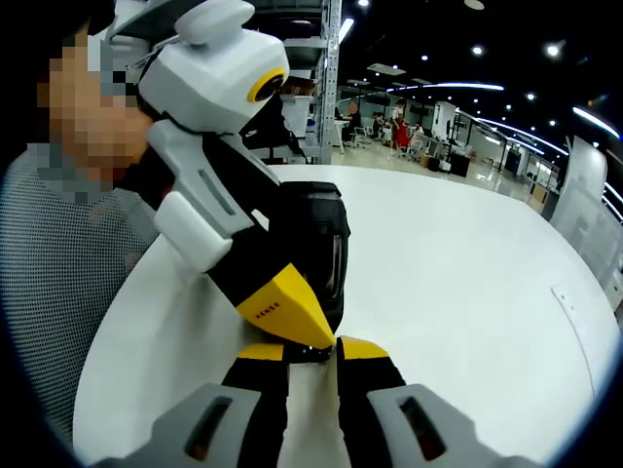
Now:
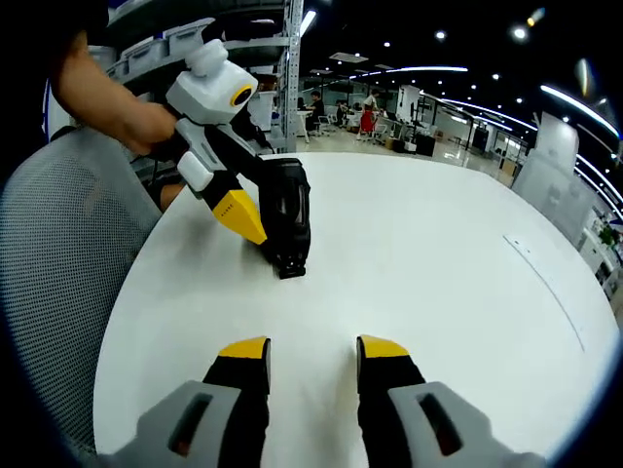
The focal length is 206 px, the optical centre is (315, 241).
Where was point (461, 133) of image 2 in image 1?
[494, 154]
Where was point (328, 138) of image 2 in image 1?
[363, 151]
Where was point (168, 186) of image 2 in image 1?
hidden
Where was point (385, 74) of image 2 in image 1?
[422, 89]
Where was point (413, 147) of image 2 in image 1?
[447, 166]
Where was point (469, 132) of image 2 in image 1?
[502, 153]
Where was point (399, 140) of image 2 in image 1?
[434, 158]
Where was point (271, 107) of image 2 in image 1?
[306, 114]
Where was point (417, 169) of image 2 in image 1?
[463, 196]
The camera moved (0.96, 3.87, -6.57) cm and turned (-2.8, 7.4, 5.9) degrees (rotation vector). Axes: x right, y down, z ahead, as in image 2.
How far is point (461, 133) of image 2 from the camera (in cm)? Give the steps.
In image 1: (494, 154)
Lens distortion: too large to triangulate
Depth ≈ 418.0 cm
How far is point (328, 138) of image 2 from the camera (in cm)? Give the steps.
In image 1: (363, 151)
Lens distortion: too large to triangulate
Depth ≈ 421.2 cm
